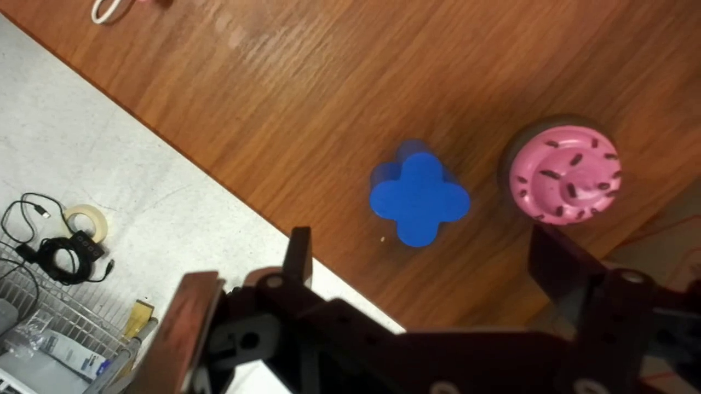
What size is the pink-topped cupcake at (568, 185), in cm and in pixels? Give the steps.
Real size ~ 4.0 cm
Endpoints: (544, 129), (584, 220)
Size in the image = sqrt((584 - 544)**2 + (220 - 129)**2) = 99 px
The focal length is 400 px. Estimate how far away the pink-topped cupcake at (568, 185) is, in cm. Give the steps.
Distance from the camera = focal length * real size / size in the image = 400 * 4.0 / 99 = 16.2 cm
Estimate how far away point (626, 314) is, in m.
0.092
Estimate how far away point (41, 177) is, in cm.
101.9
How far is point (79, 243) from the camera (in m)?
1.036
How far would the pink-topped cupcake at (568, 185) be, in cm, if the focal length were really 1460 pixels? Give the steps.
Distance from the camera = focal length * real size / size in the image = 1460 * 4.0 / 99 = 59.0 cm
